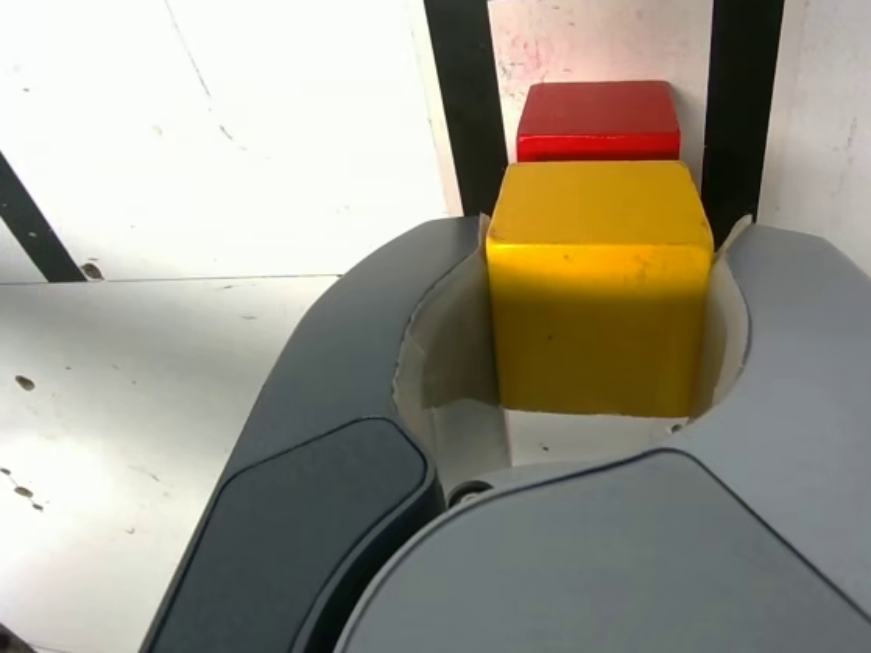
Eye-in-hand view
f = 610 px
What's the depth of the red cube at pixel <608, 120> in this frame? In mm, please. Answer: approx. 150 mm
